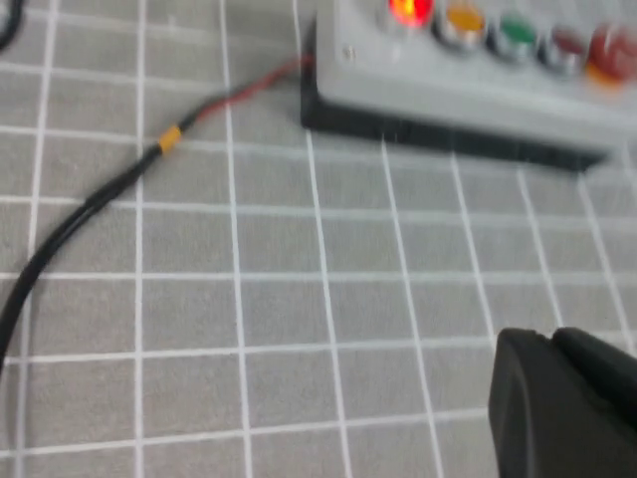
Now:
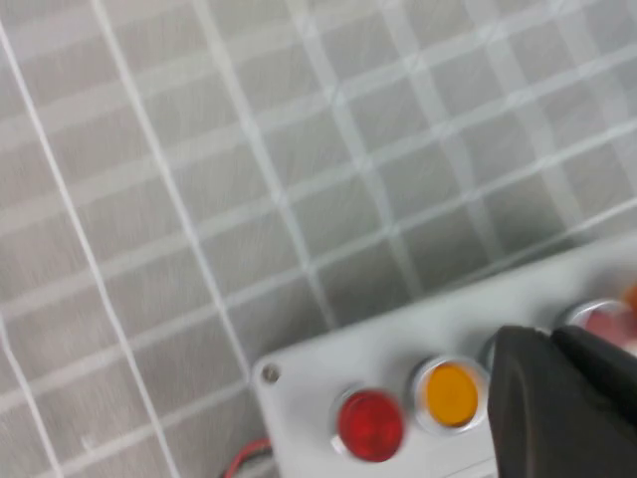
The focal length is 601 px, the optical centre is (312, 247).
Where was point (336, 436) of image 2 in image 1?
[384, 11]
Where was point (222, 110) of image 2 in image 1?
out of view
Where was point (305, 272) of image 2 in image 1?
out of view
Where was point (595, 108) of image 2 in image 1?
out of view
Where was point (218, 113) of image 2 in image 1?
out of view
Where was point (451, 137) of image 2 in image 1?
out of view
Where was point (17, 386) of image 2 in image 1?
out of view
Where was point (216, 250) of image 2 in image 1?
out of view
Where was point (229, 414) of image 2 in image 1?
[280, 56]
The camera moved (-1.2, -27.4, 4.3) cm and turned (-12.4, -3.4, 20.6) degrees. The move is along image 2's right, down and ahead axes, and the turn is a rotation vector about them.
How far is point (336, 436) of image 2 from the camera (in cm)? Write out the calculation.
Same point in image 1: (384, 11)
Lens distortion: small
With the camera's turn undone = (384, 11) rotated by (12.4, 3.4, -20.6) degrees = (306, -174)
Shift in y = -174 - 436 = -610 px
Pixels from centre = -174 - 247 = -421 px
Depth = (focal length × move down - pixels from centre × move ahead) / shift = (601 × (-27.4) - (-421) × 4.3) / (-610) = (-16467.4 - (-1810.3)) / (-610) = -14657.1 / (-610) = 24.0 cm
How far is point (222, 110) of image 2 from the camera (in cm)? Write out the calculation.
Same point in image 1: out of view, so can't triangulate
Estimated depth ≈ 33.7 cm
